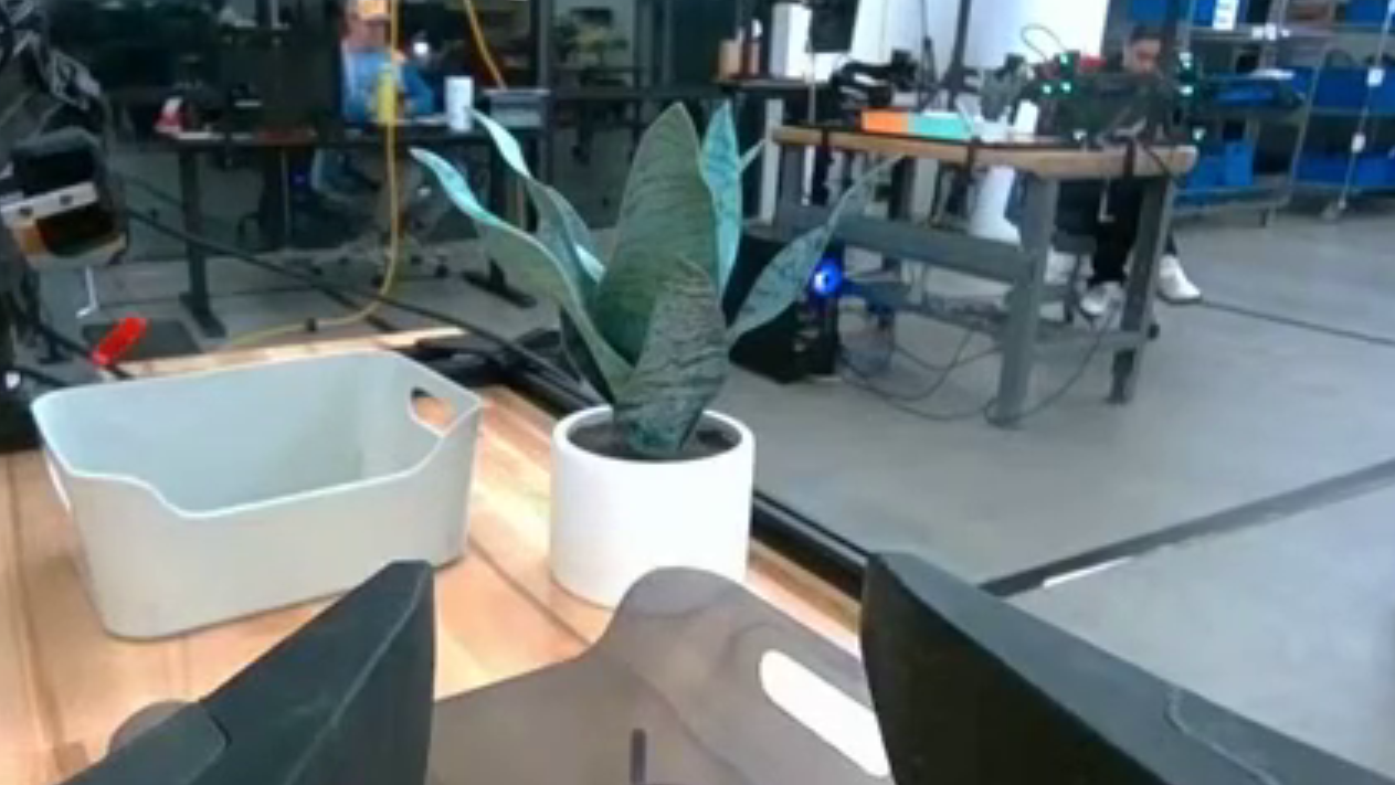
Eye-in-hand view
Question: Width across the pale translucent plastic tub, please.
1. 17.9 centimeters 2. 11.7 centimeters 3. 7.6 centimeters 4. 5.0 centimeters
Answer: 1

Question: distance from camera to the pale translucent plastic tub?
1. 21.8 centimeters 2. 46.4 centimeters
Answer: 2

